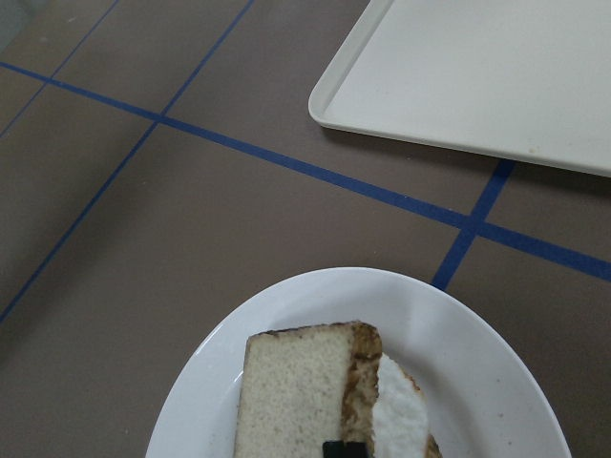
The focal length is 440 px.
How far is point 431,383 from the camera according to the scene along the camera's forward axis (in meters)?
0.22

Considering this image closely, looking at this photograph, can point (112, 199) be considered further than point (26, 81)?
No

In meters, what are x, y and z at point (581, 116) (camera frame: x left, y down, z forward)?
(-0.168, -0.067, 0.267)

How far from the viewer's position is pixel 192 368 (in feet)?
0.88

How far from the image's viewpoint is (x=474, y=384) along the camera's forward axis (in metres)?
0.20

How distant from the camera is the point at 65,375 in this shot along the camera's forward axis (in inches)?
14.47

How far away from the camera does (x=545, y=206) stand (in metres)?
0.25

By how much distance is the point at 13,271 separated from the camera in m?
0.48

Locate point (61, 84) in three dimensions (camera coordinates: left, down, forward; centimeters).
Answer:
(37.6, -22.1, 67.6)

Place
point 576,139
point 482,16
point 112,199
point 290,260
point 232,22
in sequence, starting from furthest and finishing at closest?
point 232,22 → point 112,199 → point 482,16 → point 290,260 → point 576,139

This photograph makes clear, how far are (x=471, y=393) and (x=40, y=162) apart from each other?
0.59m

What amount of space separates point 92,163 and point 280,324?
14.61 inches

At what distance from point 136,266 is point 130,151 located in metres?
0.16

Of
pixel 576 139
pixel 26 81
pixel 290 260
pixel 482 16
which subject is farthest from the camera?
pixel 26 81

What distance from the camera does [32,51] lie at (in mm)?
821

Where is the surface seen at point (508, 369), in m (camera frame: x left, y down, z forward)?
(-0.090, 0.063, 0.195)

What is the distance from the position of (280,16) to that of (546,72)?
30.1cm

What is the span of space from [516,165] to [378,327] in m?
0.13

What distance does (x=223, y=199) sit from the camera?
0.38 meters

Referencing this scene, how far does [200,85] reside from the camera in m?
0.49

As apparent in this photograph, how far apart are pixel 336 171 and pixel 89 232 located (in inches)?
10.73

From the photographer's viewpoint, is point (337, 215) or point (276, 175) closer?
point (337, 215)

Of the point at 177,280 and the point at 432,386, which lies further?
the point at 177,280
